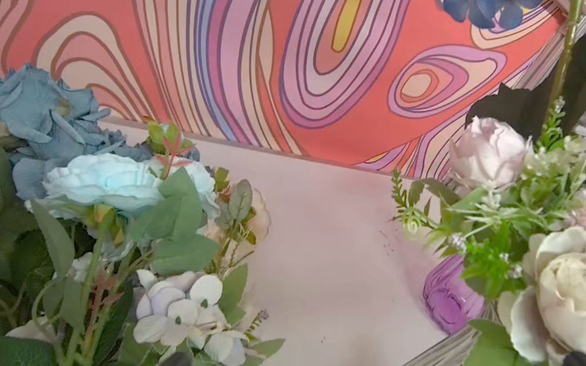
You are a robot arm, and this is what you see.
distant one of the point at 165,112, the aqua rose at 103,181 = the point at 165,112
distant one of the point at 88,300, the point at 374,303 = the point at 374,303
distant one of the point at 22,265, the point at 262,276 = the point at 262,276
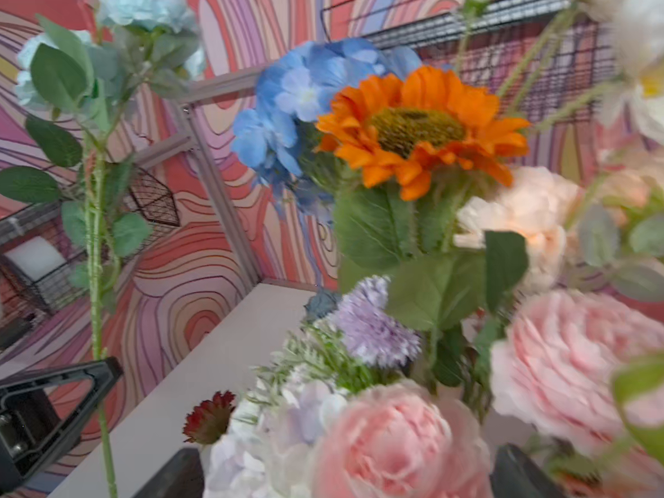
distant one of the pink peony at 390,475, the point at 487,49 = the point at 487,49
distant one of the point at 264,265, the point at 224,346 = the point at 264,265
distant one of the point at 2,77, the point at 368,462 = the point at 2,77
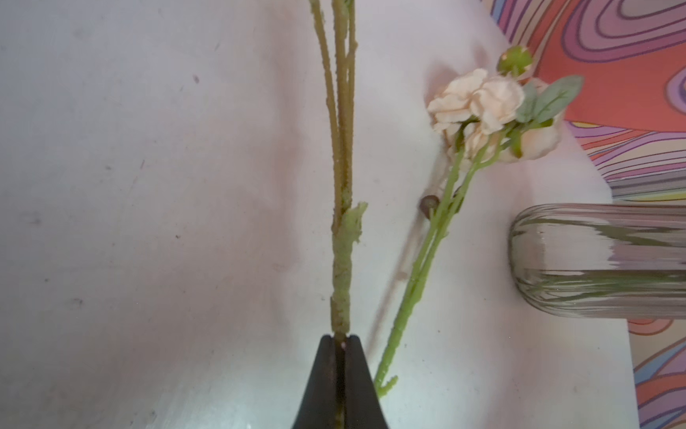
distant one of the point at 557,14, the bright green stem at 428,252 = the point at 557,14
